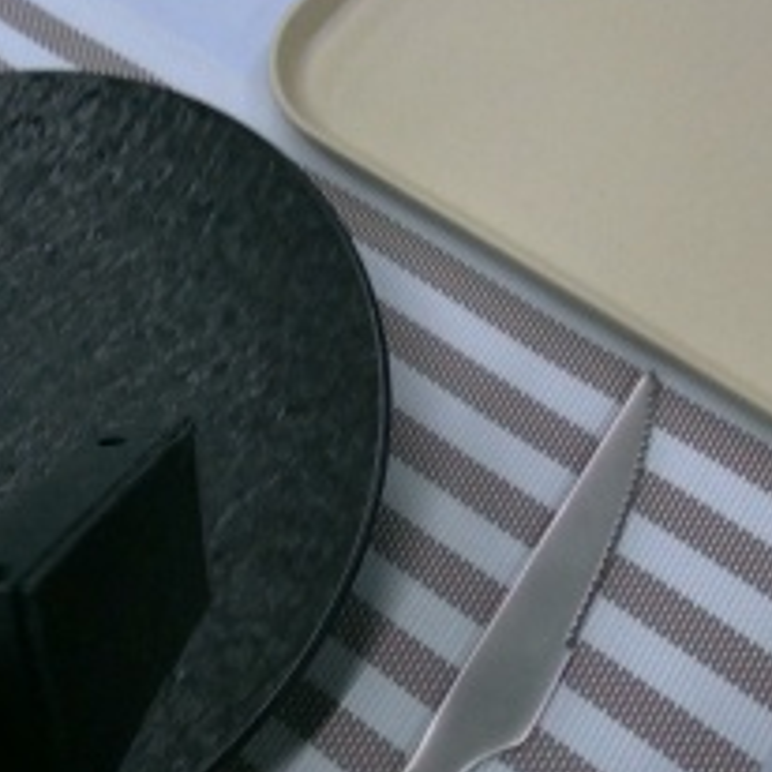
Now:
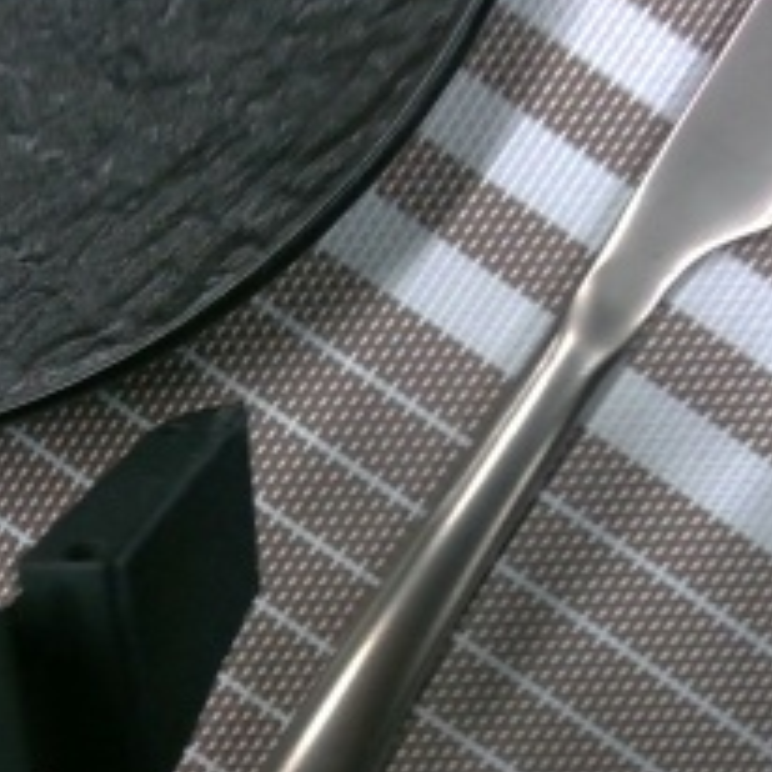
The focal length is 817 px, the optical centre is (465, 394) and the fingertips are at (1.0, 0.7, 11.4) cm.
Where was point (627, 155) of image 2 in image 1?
[431, 692]
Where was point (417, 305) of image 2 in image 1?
out of view
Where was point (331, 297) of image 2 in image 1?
out of view
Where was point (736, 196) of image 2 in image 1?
[497, 723]
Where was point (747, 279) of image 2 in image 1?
out of view
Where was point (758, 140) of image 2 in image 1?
[510, 685]
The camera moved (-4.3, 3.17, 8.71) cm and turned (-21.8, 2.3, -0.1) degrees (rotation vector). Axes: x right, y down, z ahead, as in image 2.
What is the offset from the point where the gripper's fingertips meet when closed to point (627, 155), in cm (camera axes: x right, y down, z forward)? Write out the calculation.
In image 1: (431, 692)
Lens distortion: small
With the camera's turn undone = (431, 692) rotated by (21.8, -2.3, 0.1) degrees = (401, 369)
Disparity in x = 401 − 627 = -226 px
Pixels from centre = 401 − 465 = -64 px
Depth = (focal length × move right − pixels from centre × move ahead) / disparity = (817 × (-4.3) − (-64) × 8.71) / (-226) = (-3513.1 − (-557.44)) / (-226) = -2955.66 / (-226) = 13.1 cm
Right of the camera = (x − centre x) × depth / focal length = (627 − 465) × 13.1 / 817 = 2.6 cm
Down from the camera = (y − centre y) × depth / focal length = (155 − 394) × 13.1 / 817 = -3.8 cm
Offset = (right, down, depth) − fingertips = (2.6, -3.8, 13.1) − (1.0, 0.7, 11.4) = (1.6, -4.5, 1.7) cm
Between the fingers? no
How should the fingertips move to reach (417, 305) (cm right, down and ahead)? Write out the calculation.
In image 1: out of view, so can't triangulate
Estimated depth ≈ 13.2 cm
Right of the camera = (x − centre x) × depth / focal length = (417 − 465) × 13.2 / 817 = -0.8 cm
Down from the camera = (y − centre y) × depth / focal length = (305 − 394) × 13.2 / 817 = -1.4 cm
Offset = (right, down, depth) − fingertips = (-0.8, -1.4, 13.2) − (1.0, 0.7, 11.4) = (-1.8, -2.1, 1.8) cm
Between the fingers? no
